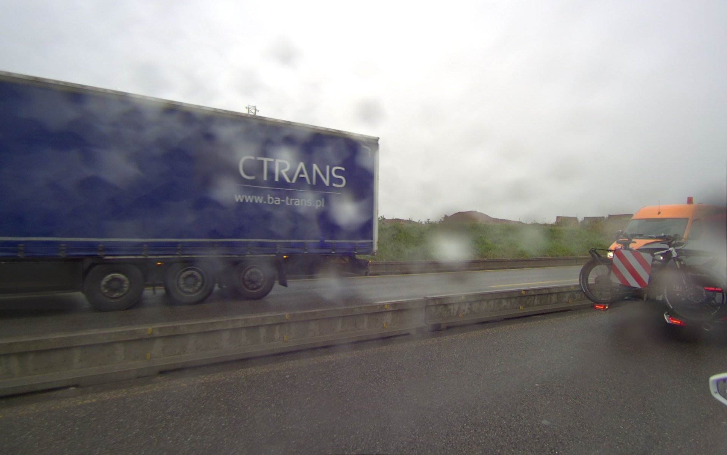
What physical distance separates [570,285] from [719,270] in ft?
6.07

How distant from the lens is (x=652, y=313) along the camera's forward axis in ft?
16.4

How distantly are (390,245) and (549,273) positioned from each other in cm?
493

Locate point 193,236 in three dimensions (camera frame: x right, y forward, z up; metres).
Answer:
(-3.57, 7.70, -0.13)

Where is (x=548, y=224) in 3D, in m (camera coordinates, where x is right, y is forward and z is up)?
(2.82, 5.76, 0.08)

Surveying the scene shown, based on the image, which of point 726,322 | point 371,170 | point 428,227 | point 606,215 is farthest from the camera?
point 428,227

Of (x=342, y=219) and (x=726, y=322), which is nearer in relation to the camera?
(x=726, y=322)

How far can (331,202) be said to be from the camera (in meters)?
9.28

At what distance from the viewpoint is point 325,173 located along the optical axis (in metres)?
9.21

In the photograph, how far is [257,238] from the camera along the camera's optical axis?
8381mm

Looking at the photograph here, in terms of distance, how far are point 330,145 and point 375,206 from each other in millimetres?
1971

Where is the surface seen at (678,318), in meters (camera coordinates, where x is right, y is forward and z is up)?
(4.08, 4.87, -1.11)

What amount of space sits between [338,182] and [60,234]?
219 inches

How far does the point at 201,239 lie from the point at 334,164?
11.6 feet

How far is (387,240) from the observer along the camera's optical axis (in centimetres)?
1015

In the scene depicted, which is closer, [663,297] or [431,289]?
[663,297]

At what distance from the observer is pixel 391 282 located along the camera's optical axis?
33.4 ft

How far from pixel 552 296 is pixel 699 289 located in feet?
5.59

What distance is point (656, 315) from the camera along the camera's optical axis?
4981 millimetres

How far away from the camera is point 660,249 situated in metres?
5.07

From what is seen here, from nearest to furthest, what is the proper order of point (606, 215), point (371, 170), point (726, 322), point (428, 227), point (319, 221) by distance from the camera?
point (726, 322) → point (606, 215) → point (319, 221) → point (371, 170) → point (428, 227)

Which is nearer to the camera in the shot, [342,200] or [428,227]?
[342,200]

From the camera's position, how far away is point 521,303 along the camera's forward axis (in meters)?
6.93
